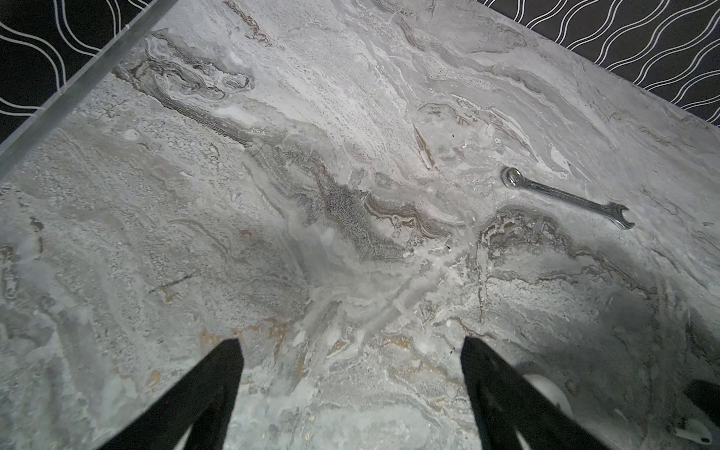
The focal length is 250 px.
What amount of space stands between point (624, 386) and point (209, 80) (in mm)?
467

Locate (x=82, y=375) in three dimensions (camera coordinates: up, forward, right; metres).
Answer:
(-0.093, 0.152, -0.163)

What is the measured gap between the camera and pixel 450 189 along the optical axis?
260mm

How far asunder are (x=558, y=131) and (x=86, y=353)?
1.647 feet

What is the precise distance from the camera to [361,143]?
25.4 centimetres

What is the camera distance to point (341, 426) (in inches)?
6.81

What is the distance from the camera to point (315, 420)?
0.560ft

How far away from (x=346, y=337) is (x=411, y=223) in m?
0.109

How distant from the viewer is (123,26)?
0.279 m

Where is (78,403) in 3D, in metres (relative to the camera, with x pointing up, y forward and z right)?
(-0.106, 0.147, -0.161)

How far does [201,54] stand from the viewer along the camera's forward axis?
24.5 centimetres

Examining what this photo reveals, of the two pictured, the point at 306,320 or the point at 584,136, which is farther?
the point at 584,136

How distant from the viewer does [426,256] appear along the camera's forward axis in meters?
0.230

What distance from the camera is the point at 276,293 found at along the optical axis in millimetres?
191

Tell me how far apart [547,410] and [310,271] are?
0.530 ft

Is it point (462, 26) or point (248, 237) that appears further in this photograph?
point (462, 26)

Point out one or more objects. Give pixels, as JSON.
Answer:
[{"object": "white case", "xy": [546, 389]}]
